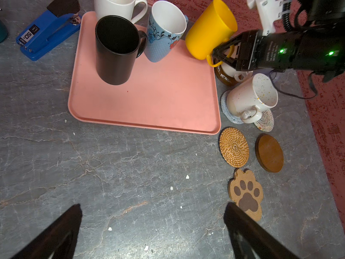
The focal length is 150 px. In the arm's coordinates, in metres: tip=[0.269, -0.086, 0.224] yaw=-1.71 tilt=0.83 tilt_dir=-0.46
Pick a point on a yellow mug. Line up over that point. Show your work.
Yellow mug: at (209, 29)
Going straight down, the gripper lands at: (115, 189)
Error right in the picture ≈ 0.173 m
Error up in the picture ≈ 0.316 m
Picture right, in the arm's axes = (cos(yaw), sin(yaw)) = (cos(-1.71), sin(-1.71)) = (-0.139, -0.990)
Picture up, in the arm's axes = (-sin(yaw), cos(yaw)) = (0.990, -0.139)
Move = error right × picture right + error up × picture up = 0.173 × (-0.139, -0.990) + 0.316 × (0.990, -0.139) = (0.289, -0.215) m
Goal = tip + move = (0.269, -0.086) + (0.289, -0.215) = (0.558, -0.301) m
Length of the move = √(0.289² + (-0.215)²) = 0.360 m
Lined up already (within 0.02 m)? 0.360 ≥ 0.02, so no
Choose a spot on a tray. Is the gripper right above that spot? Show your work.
Tray: at (149, 101)
Going straight down, the gripper lands at: (115, 189)
Error right in the picture ≈ 0.069 m
Error up in the picture ≈ 0.190 m
Picture right, in the arm's axes = (cos(yaw), sin(yaw)) = (cos(-1.71), sin(-1.71)) = (-0.139, -0.990)
Picture up, in the arm's axes = (-sin(yaw), cos(yaw)) = (0.990, -0.139)
Move = error right × picture right + error up × picture up = 0.069 × (-0.139, -0.990) + 0.190 × (0.990, -0.139) = (0.179, -0.095) m
Goal = tip + move = (0.269, -0.086) + (0.179, -0.095) = (0.448, -0.181) m
Length of the move = √(0.179² + (-0.095)²) = 0.203 m
Lined up (within 0.02 m)? 0.203 ≥ 0.02, so no
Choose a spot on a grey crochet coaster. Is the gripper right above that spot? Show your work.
Grey crochet coaster: at (225, 107)
Going straight down, the gripper lands at: (115, 189)
Error right in the picture ≈ 0.310 m
Error up in the picture ≈ 0.208 m
Picture right, in the arm's axes = (cos(yaw), sin(yaw)) = (cos(-1.71), sin(-1.71)) = (-0.139, -0.990)
Picture up, in the arm's axes = (-sin(yaw), cos(yaw)) = (0.990, -0.139)
Move = error right × picture right + error up × picture up = 0.310 × (-0.139, -0.990) + 0.208 × (0.990, -0.139) = (0.163, -0.336) m
Goal = tip + move = (0.269, -0.086) + (0.163, -0.336) = (0.432, -0.422) m
Length of the move = √(0.163² + (-0.336)²) = 0.373 m
Lined up (within 0.02 m)? 0.373 ≥ 0.02, so no
